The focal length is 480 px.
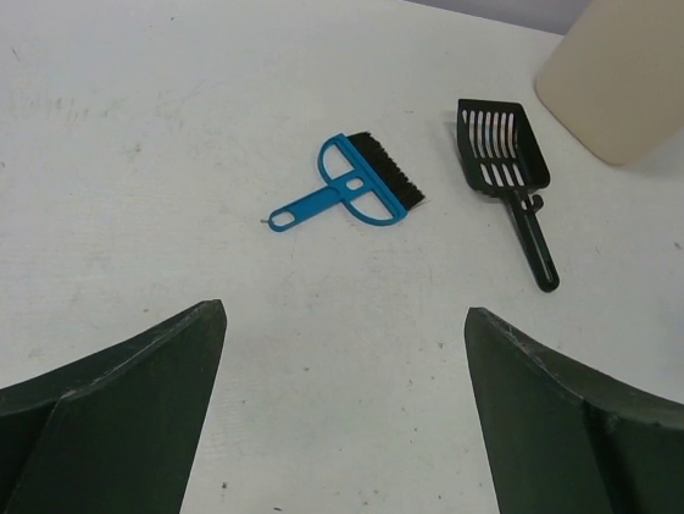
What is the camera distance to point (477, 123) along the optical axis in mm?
541

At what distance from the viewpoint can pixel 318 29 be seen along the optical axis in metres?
0.559

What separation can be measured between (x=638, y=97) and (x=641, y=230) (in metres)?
0.161

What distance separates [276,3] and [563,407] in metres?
0.589

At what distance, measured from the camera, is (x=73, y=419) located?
0.074 meters

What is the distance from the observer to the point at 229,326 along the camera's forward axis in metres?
0.366

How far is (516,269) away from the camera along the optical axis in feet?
1.591

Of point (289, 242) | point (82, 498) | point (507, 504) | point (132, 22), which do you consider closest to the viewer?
point (82, 498)

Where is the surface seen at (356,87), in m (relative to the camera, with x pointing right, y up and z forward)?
(0.017, 0.189, 0.535)

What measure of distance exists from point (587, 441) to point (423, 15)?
0.682 metres

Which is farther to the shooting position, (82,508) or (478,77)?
(478,77)

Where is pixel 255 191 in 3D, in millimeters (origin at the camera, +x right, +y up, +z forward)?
(-76, 58, 429)

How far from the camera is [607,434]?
60mm

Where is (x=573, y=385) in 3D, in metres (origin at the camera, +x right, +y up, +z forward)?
(0.041, -0.023, 0.083)

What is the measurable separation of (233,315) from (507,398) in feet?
0.963

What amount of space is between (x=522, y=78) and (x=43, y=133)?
57.4cm

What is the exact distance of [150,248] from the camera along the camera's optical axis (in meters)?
0.374

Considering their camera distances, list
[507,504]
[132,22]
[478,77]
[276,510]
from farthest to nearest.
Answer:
[478,77] > [132,22] > [276,510] > [507,504]

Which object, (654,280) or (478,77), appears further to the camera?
(478,77)

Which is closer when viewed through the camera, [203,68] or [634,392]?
[634,392]

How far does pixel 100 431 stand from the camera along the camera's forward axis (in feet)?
0.268

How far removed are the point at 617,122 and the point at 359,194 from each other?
0.357 meters

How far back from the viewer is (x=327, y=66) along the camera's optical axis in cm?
53.6
